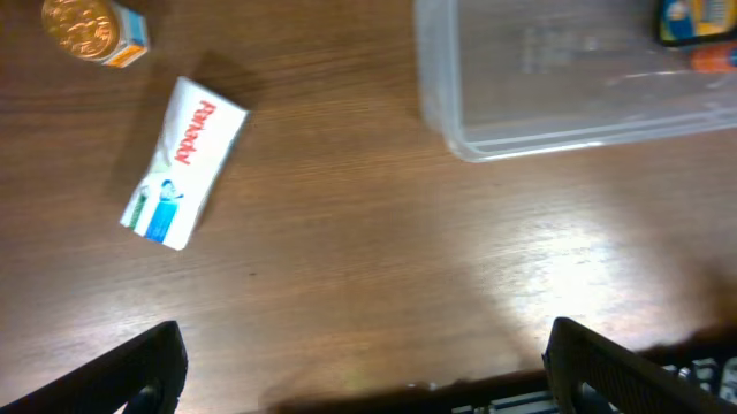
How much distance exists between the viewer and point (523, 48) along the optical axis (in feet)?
1.01

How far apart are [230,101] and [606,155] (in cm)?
32.8

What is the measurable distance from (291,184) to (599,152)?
0.28 m

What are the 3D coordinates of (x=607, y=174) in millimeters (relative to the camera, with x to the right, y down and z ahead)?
(223, -32, 348)

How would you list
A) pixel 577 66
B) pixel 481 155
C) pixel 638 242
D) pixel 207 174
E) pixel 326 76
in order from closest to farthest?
pixel 481 155 → pixel 207 174 → pixel 326 76 → pixel 577 66 → pixel 638 242

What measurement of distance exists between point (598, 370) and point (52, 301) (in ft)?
1.32

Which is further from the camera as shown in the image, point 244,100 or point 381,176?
point 381,176

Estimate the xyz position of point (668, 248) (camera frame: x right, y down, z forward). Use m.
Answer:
(0.307, 0.042, 0.380)

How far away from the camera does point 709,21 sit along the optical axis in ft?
0.88

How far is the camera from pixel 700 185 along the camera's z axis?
36.4 cm

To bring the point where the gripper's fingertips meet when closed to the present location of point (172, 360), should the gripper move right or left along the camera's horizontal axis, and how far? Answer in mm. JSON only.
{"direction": "left", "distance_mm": 47}

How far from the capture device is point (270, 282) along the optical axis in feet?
1.10

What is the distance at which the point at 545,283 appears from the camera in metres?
0.37

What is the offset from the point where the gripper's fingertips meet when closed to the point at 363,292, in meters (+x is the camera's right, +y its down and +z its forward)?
(-0.005, 0.046, 0.256)

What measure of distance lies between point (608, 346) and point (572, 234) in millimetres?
322

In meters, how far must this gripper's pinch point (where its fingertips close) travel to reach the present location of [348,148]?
0.23

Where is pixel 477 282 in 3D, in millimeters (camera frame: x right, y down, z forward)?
(104, 72, 363)

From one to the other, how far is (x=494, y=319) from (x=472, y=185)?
143 millimetres

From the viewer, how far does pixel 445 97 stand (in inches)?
8.92

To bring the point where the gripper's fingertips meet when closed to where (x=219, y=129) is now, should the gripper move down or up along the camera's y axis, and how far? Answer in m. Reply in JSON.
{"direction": "up", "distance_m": 0.090}

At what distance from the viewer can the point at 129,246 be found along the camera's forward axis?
31.2 centimetres

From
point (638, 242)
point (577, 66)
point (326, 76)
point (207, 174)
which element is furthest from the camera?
point (638, 242)

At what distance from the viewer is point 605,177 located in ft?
1.15

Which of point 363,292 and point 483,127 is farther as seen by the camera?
point 363,292

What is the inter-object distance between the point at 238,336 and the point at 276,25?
0.888ft

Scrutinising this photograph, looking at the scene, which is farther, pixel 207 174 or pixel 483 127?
pixel 483 127

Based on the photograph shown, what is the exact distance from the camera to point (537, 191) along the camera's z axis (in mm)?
344
